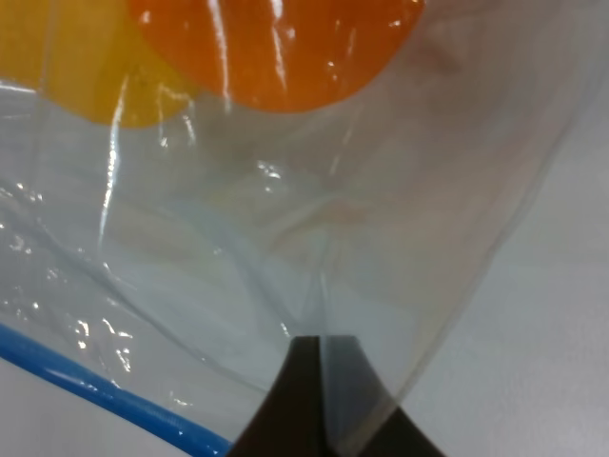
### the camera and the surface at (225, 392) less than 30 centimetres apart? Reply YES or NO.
YES

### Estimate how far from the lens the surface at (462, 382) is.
~15.3 centimetres

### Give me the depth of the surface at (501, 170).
~14.6 centimetres

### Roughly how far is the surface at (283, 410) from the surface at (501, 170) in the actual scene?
~9.0 centimetres

